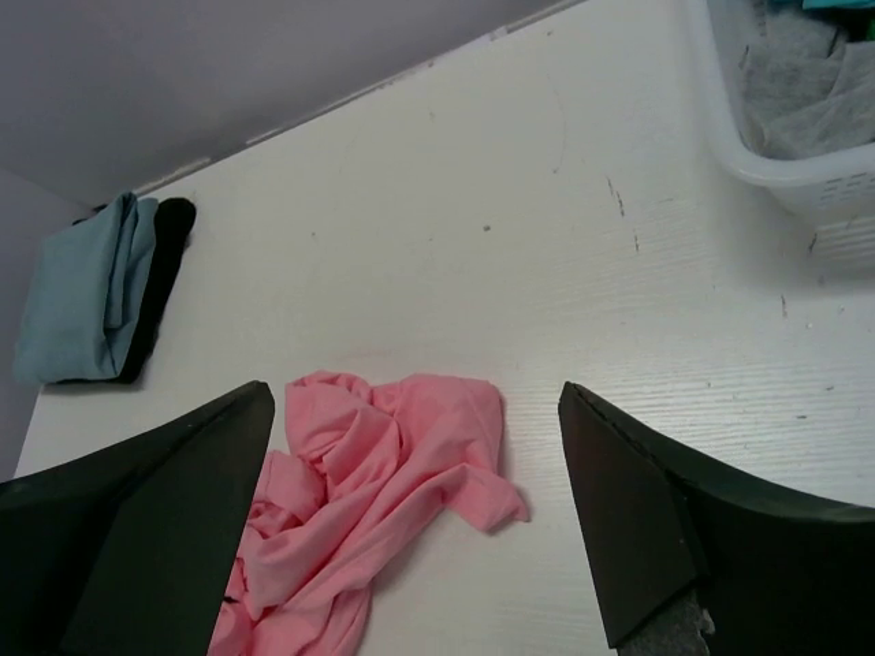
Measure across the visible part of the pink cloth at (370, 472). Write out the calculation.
Real size ≈ 17.2 cm
Opposite edges: (367, 617), (373, 389)
Size in the image = √((373 − 367)² + (617 − 389)²) = 228 px
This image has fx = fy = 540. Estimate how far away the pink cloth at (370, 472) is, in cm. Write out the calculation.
Depth = focal length × real size / size in the image = 540 × 17.2 / 228 = 40.7 cm
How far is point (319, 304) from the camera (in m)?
0.534
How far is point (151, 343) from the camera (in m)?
0.659
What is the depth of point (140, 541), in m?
0.084
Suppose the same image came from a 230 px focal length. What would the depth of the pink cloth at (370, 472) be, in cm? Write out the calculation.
Depth = focal length × real size / size in the image = 230 × 17.2 / 228 = 17.4 cm
